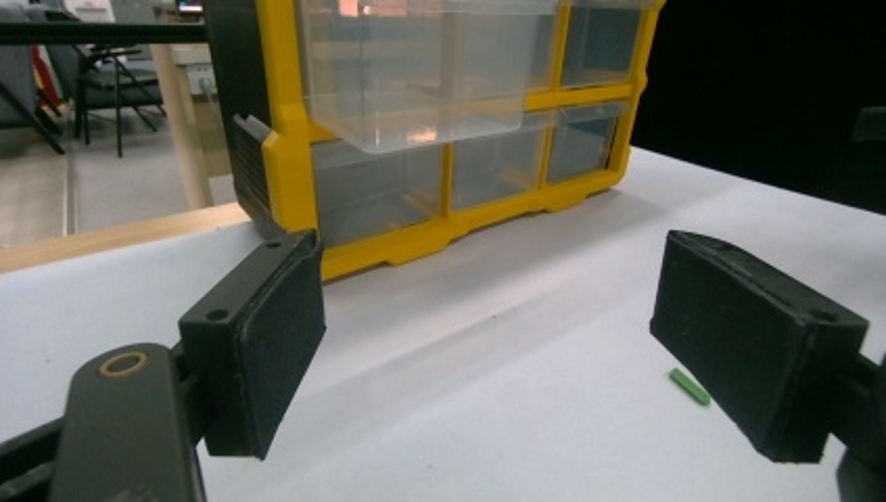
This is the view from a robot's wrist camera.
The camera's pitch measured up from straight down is 60 degrees.
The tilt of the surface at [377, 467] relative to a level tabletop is 0 degrees.
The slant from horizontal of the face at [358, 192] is 89 degrees.
